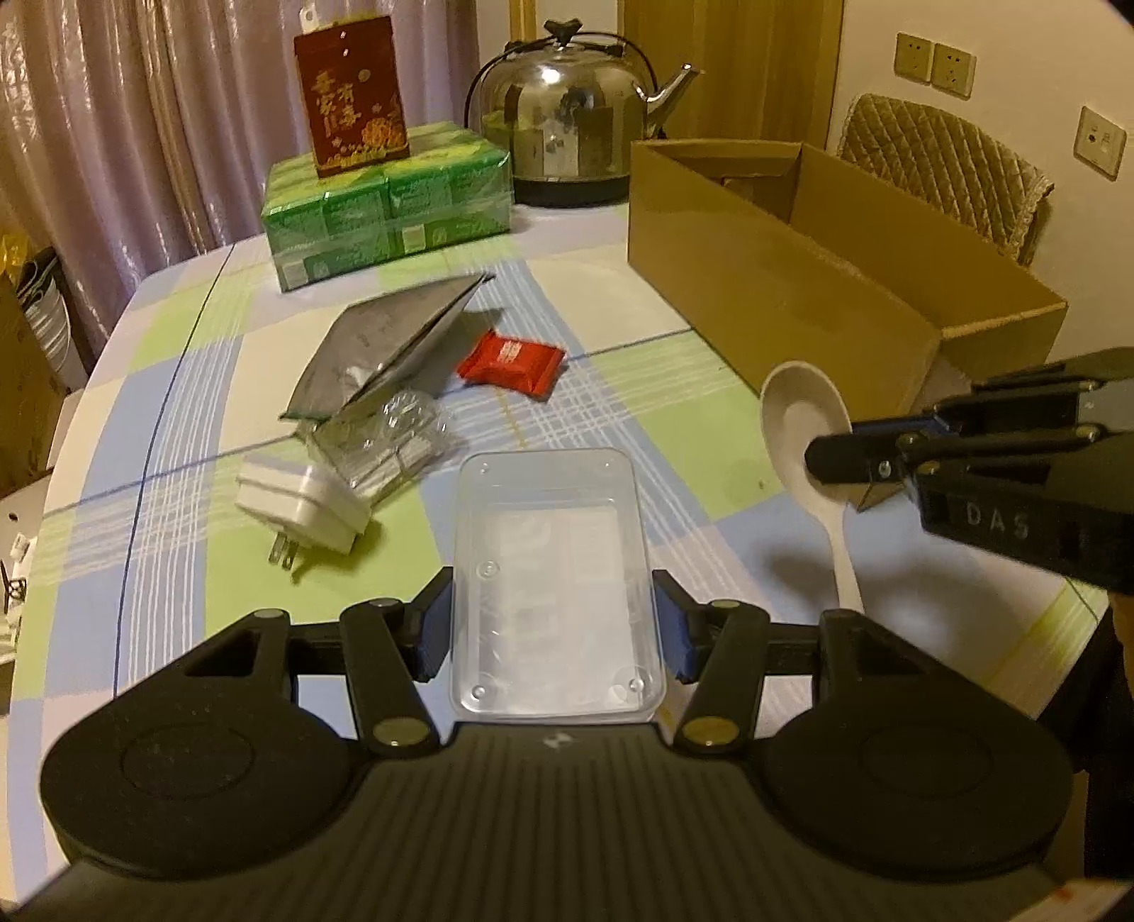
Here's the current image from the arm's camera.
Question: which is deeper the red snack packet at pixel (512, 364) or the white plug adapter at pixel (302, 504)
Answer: the red snack packet

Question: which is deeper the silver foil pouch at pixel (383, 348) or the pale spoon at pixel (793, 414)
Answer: the silver foil pouch

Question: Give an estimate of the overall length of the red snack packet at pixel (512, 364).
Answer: 6.4 cm

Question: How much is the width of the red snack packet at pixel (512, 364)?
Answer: 3.6 cm

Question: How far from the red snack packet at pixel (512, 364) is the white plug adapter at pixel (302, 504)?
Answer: 17.5 cm

